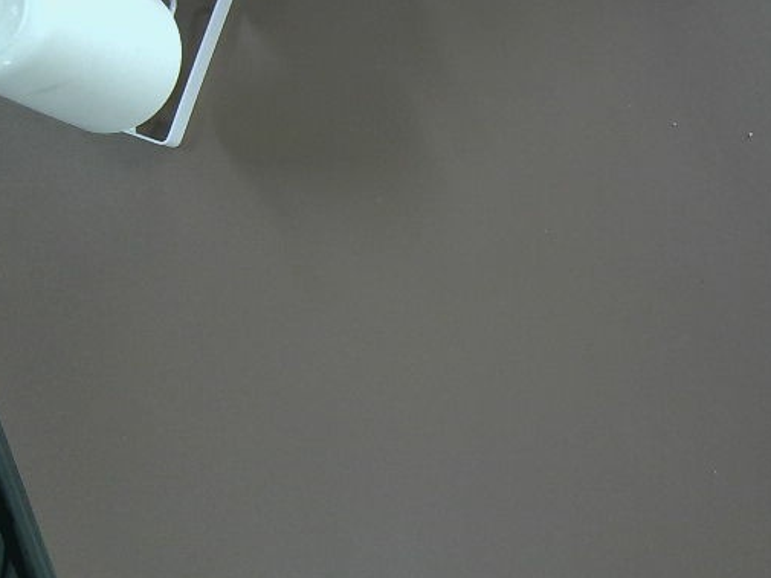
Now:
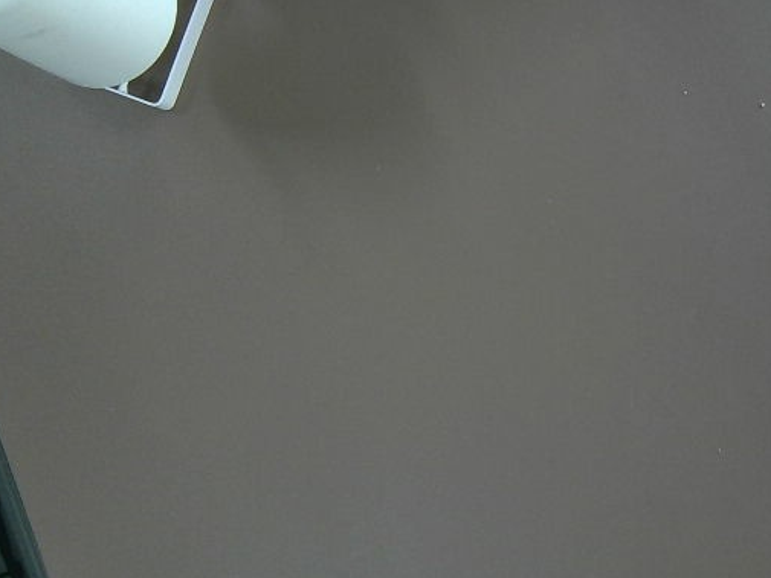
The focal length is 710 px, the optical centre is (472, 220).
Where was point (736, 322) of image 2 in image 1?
[727, 347]
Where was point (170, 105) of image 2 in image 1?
[177, 143]
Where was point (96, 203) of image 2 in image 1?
[107, 239]
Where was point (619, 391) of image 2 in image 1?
[614, 415]
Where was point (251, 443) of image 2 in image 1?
[258, 470]
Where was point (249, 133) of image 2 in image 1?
[253, 169]
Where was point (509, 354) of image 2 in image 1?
[507, 381]
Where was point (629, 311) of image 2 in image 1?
[623, 338]
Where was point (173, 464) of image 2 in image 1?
[183, 491]
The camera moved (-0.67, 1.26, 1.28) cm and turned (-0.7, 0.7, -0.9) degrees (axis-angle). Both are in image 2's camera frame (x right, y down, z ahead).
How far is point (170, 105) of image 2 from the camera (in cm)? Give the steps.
In image 1: (177, 143)
Lens distortion: small
Without the rotation = (177, 143) rotated by (0.7, -0.7, 0.9) degrees = (168, 129)
Disparity in y = 129 − 105 = 24 px
Pixels from centre = 129 − 220 = -91 px
Depth = (focal length × move down − pixels from centre × move ahead) / disparity = (710 × 1.26 − (-91) × 1.28) / 24 = (894.6 − (-116.48)) / 24 = 1011.08 / 24 = 42.1 cm
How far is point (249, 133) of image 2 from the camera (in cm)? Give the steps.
In image 1: (253, 169)
Lens distortion: small
Without the rotation = (253, 169) rotated by (0.7, -0.7, 0.9) degrees = (244, 157)
Disparity in y = 157 − 133 = 24 px
Pixels from centre = 157 − 220 = -63 px
Depth = (focal length × move down − pixels from centre × move ahead) / disparity = (710 × 1.26 − (-63) × 1.28) / 24 = (894.6 − (-80.64)) / 24 = 975.24 / 24 = 40.6 cm
